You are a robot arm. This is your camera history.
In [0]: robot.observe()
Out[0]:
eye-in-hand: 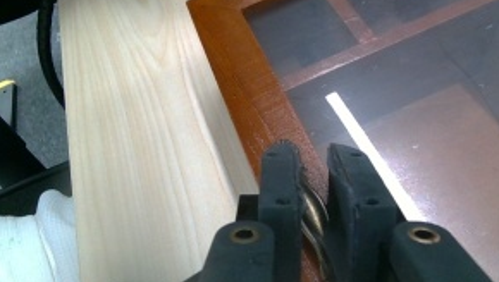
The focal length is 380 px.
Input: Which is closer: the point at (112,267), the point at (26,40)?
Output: The point at (112,267).
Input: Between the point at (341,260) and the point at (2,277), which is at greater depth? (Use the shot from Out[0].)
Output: The point at (2,277).
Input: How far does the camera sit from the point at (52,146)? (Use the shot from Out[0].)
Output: About 48.8 inches.
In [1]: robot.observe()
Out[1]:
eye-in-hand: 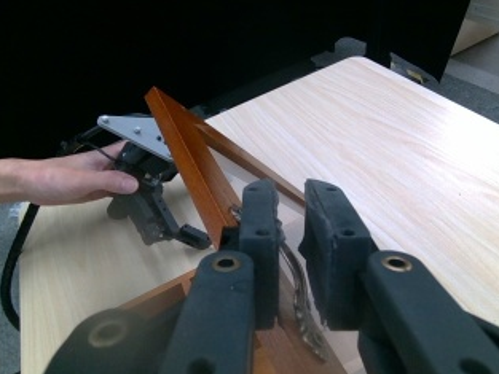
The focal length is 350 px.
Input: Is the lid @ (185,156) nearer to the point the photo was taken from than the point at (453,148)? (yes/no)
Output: Yes.
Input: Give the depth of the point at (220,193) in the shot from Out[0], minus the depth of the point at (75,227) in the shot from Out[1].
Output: -9.8 inches.
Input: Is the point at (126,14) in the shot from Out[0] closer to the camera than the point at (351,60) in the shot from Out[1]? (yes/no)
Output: Yes.
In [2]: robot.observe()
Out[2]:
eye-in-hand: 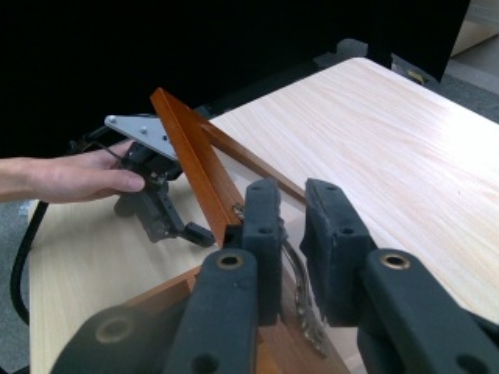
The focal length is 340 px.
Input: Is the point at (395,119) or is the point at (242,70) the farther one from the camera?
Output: The point at (242,70).
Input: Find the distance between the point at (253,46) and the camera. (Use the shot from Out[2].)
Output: About 48.0 inches.
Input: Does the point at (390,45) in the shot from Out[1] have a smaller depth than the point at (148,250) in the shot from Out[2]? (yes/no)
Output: No.
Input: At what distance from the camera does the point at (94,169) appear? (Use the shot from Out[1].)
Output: About 14.0 inches.
